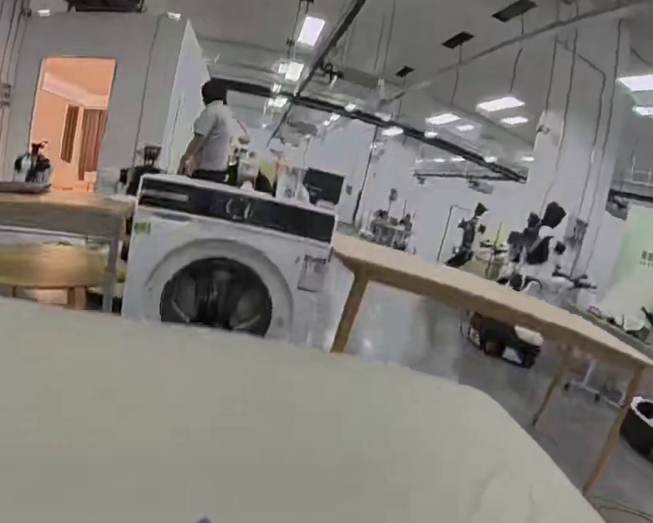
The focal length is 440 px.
From the camera, how far is the spot at pixel x=56, y=435? Use a full sentence.
The spot at pixel x=56, y=435 sits 0.38 m from the camera.

Depth check: which is nearer the camera, the spot at pixel x=548, y=486 or the spot at pixel x=402, y=472? Use a full sentence.
Between the spot at pixel x=548, y=486 and the spot at pixel x=402, y=472, the lens is nearest to the spot at pixel x=402, y=472.

Estimate the distance between the camera and the spot at pixel x=489, y=265. Use a full sentence.
The estimated depth of the spot at pixel x=489, y=265 from the camera is 6.60 m.

is the spot at pixel x=216, y=244 behind the spot at pixel x=466, y=87 depth-wise
Yes or no?
no

i need the depth for the spot at pixel x=580, y=213
Use a full sentence.
Measured from the camera, the spot at pixel x=580, y=213 is 5.99 m away.

